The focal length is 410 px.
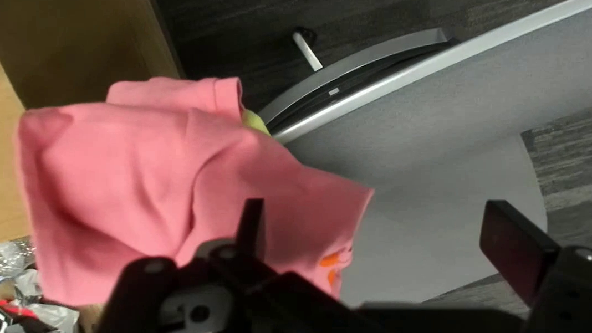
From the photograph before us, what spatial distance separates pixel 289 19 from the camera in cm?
121.3

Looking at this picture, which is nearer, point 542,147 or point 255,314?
point 255,314

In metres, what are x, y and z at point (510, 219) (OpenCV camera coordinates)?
(0.074, 0.018, 0.140)

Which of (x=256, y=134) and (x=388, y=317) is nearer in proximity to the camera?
(x=388, y=317)

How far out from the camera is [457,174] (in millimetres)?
789

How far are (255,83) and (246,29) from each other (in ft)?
0.540

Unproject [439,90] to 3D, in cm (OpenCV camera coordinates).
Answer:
(7.8, -4.1, 21.8)

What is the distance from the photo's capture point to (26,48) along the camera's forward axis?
0.327 metres

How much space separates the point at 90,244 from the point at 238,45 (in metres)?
1.139

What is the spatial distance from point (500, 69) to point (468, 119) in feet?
0.101

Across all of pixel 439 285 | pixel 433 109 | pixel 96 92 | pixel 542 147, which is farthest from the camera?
pixel 542 147

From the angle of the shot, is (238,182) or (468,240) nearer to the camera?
(238,182)

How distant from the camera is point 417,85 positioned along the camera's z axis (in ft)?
0.715

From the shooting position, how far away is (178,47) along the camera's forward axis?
124.4cm

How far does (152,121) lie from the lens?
0.185m

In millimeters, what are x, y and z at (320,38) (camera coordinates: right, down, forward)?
(75, -392, 1235)

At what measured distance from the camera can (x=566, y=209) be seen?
146.0 cm

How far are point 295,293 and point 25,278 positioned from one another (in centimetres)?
74.1

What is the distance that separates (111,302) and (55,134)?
0.408ft

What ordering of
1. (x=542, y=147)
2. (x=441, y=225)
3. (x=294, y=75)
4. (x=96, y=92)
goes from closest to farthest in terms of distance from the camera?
(x=96, y=92) < (x=441, y=225) < (x=294, y=75) < (x=542, y=147)

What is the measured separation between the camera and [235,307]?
4.41 inches

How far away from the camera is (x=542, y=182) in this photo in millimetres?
1422

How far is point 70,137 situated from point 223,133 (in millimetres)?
72
